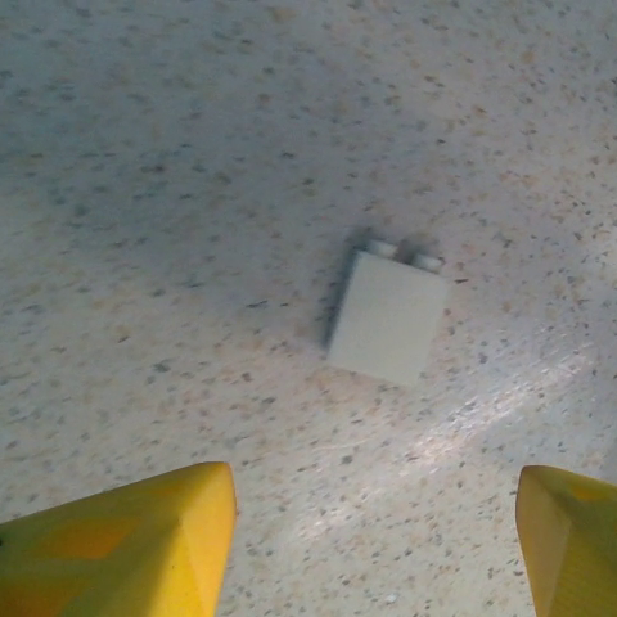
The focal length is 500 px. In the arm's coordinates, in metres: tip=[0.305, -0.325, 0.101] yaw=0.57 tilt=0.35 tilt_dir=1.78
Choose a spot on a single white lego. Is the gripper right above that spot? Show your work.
Single white lego: pixel (390, 315)
Going straight down, the gripper lands at: (344, 367)
Gap right in the image ≈ 0.013 m
Gap up in the image ≈ 0.021 m
Image right, in the arm's axes = (cos(yaw), sin(yaw)) = (cos(0.57), sin(0.57)) = (0.842, 0.540)
Image up, in the arm's axes = (-sin(yaw), cos(yaw)) = (-0.540, 0.842)
Move = gap right × image right + gap up × image up = 0.013 × (0.842, 0.540) + 0.021 × (-0.540, 0.842) = (0.000, 0.025) m
Goal = tip + move = (0.305, -0.325) + (0.000, 0.025) = (0.305, -0.300) m
Distance to move = √(0.000² + 0.025²) = 0.025 m
Lined up (within 0.02 m)? 0.025 ≥ 0.02, so no
